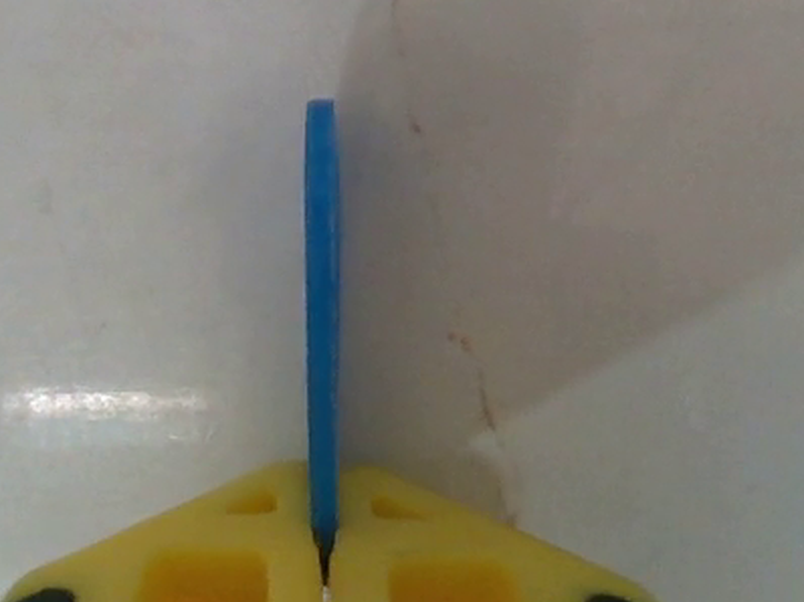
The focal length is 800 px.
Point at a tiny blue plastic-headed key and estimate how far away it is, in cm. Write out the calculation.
Position in the image: (320, 114)
Endpoints: (322, 99), (322, 560)
Size in the image = 560 - 99 = 461 px
Real size ≈ 4.5 cm
Depth = focal length · real size / size in the image = 800 · 4.5 / 461 = 7.8 cm
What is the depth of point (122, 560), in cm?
6.9
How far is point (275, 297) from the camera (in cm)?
9.4
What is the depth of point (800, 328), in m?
0.087
